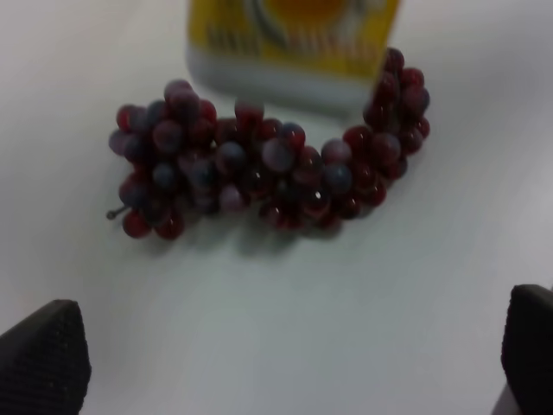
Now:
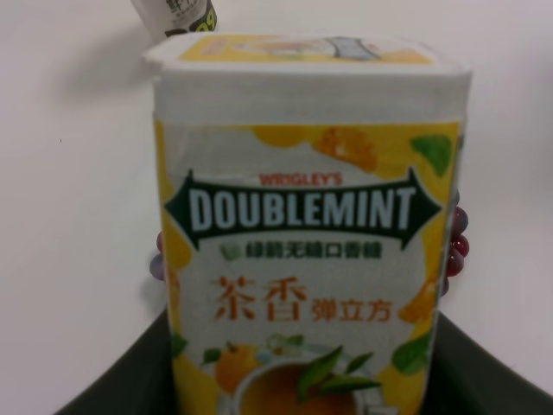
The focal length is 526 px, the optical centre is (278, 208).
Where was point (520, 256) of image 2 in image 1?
[480, 142]
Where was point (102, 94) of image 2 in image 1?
out of view
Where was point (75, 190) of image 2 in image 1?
[36, 72]
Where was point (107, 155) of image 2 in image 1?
[69, 37]
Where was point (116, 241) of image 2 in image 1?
[77, 124]
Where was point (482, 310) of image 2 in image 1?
[439, 194]
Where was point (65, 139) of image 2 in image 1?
[26, 21]
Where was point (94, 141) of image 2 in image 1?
[56, 23]
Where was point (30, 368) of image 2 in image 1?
out of view
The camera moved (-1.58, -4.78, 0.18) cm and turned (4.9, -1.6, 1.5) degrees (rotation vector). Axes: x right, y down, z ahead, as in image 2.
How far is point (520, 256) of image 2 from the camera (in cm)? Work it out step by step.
Same point in image 1: (480, 142)
Lens distortion: small
With the camera's turn undone = (480, 142) rotated by (-4.9, 1.6, -1.5) degrees = (494, 181)
Disparity in y = 181 - 256 = -75 px
Pixels from centre = 181 - 208 = -27 px
Depth = (focal length * move down - pixels from centre * move ahead) / disparity = (526 * (-4.78) - (-27) * 0.18) / (-75) = (-2514.28 - (-4.86)) / (-75) = -2509.42 / (-75) = 33.5 cm
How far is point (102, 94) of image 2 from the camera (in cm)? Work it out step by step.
Same point in image 1: out of view, so can't triangulate
Depth ~ 42.8 cm
